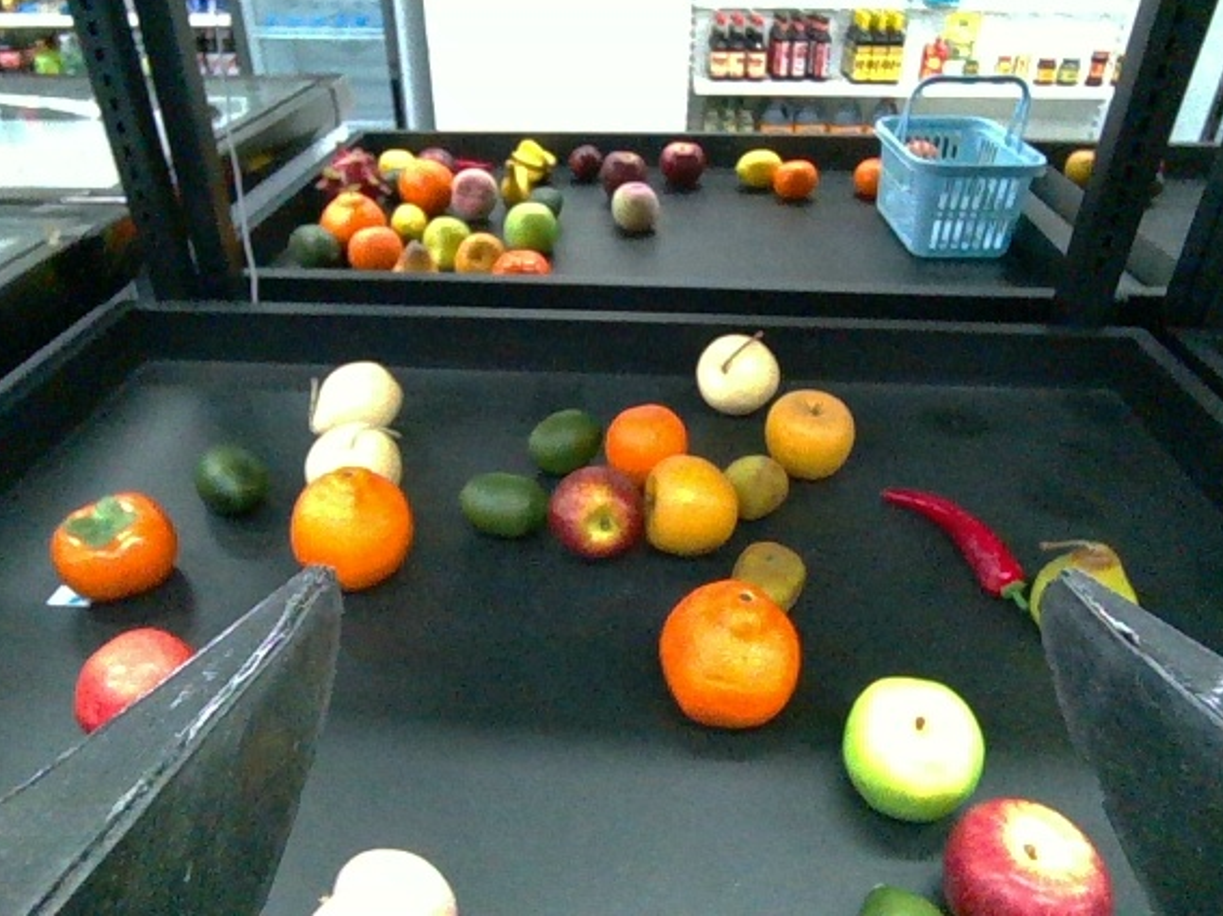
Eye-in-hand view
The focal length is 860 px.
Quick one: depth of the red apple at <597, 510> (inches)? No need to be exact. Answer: Approximately 28 in.
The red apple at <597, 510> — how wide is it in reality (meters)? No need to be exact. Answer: Something like 0.08 m.
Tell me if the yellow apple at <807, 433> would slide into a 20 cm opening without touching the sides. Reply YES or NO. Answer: YES.
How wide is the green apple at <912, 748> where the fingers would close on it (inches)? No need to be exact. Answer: Around 3 in across.
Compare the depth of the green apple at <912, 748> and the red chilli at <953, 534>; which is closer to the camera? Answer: Pretty sure it's the green apple.
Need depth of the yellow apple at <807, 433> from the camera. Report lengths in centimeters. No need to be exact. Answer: That's 83 cm.
